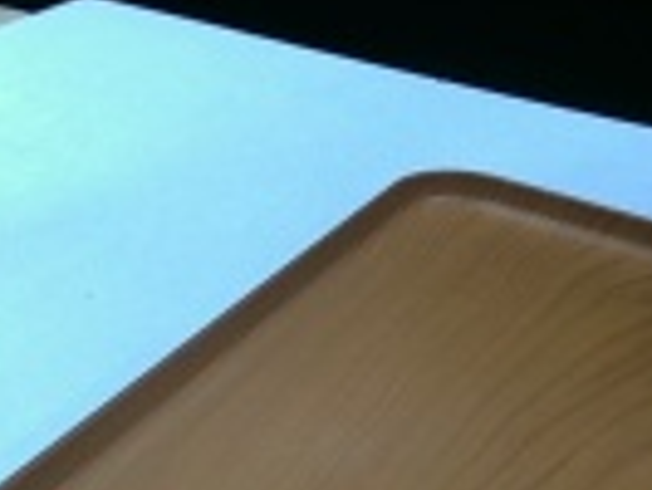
Is distance camera to the spot at (556, 41) smaller than 460 mm? Return a boolean. Answer: false
I'd like the distance from the camera to the spot at (56, 458). Answer: 280 mm
I want to know how far the spot at (267, 267) is from the camera. Answer: 412 mm
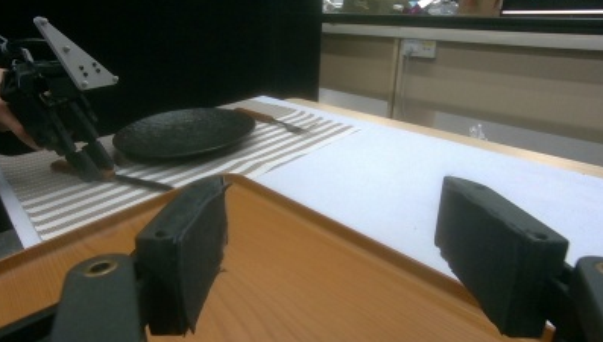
Is distance camera to the spot at (32, 243) smaller than 160 mm? Return a boolean. Answer: false
I'd like the distance from the camera to the spot at (432, 63). Answer: 1239 mm
I want to know how far the spot at (56, 37) is from the camera. Answer: 334 mm
